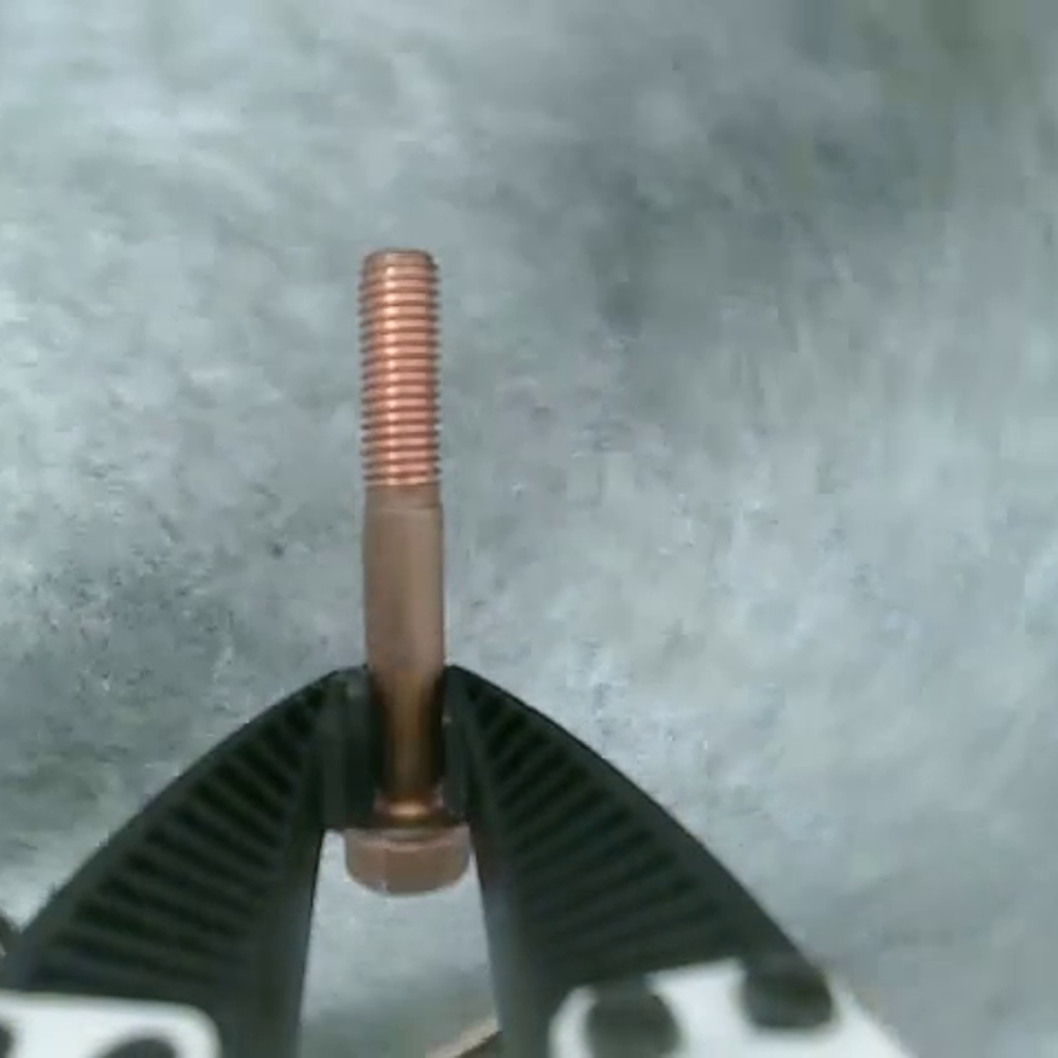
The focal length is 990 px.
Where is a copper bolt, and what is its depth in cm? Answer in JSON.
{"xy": [413, 854], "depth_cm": 12.2}
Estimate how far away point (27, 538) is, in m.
0.21
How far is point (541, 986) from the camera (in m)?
0.08
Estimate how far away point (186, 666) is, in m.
0.22
